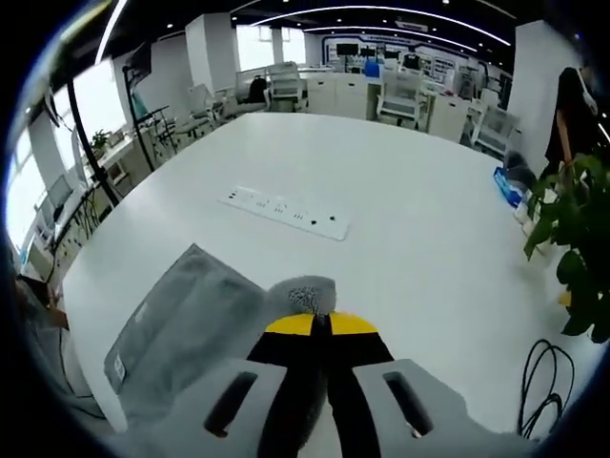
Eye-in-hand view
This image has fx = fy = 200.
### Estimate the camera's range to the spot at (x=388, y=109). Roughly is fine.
approx. 2.0 metres

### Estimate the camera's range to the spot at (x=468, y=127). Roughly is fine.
approx. 1.7 metres

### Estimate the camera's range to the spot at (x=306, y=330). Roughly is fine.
approx. 0.1 metres

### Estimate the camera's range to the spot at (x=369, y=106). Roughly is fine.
approx. 2.3 metres

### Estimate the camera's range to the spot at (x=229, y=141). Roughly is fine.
approx. 0.7 metres

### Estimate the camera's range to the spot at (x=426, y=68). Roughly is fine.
approx. 3.4 metres

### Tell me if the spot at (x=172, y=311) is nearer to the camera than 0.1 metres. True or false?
false

